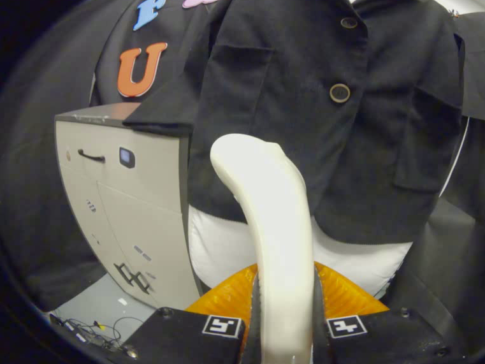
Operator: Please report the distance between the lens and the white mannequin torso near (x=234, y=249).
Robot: It's 0.27 m away.
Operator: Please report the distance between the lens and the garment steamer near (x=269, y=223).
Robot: It's 0.11 m away.
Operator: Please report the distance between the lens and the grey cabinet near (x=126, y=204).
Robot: It's 0.40 m away.
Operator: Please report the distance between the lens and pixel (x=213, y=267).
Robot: It's 0.29 m away.
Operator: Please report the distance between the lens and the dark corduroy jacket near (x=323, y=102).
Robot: It's 0.20 m away.
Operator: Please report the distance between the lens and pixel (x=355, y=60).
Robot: It's 0.17 m away.
